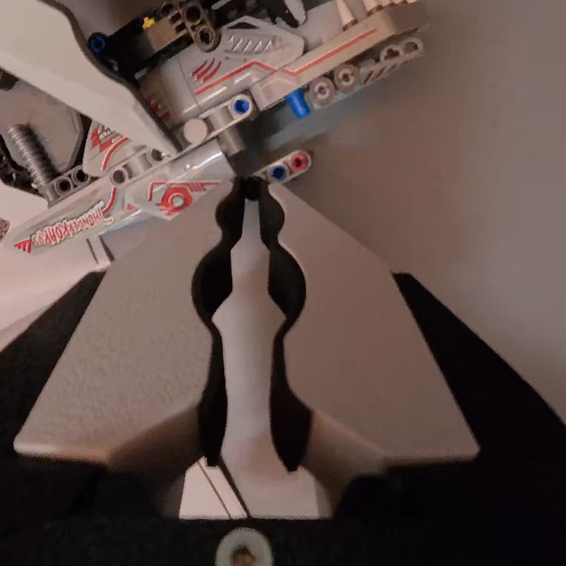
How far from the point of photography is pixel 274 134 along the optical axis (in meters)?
0.199

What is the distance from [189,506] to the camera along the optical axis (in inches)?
8.74

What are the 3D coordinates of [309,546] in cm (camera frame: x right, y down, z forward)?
(0.2, 2.8, 5.5)

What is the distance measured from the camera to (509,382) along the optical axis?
80 millimetres

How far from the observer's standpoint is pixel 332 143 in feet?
0.660

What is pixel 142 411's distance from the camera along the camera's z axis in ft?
0.231

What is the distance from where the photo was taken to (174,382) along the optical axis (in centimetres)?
7.5

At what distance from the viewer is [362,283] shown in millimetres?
96

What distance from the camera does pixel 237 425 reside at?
8.66 inches

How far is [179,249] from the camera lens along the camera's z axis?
4.00 inches
